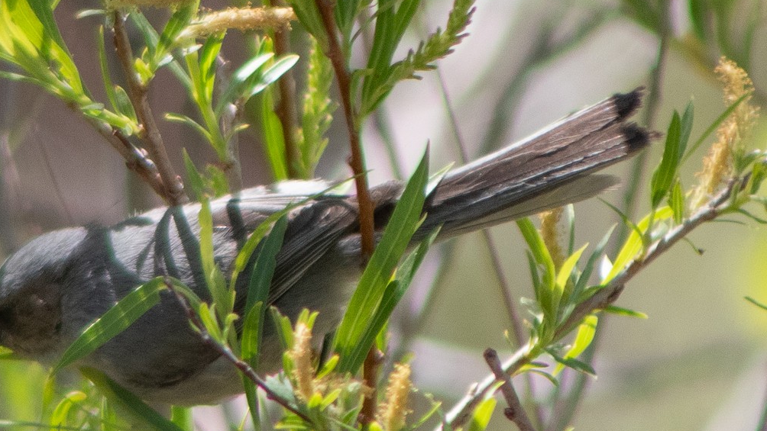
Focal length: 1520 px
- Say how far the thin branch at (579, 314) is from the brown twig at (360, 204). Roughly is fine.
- ~4 cm
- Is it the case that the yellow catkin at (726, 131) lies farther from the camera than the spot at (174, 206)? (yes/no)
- no
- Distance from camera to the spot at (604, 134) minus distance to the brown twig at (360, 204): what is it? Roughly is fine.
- ~5 cm
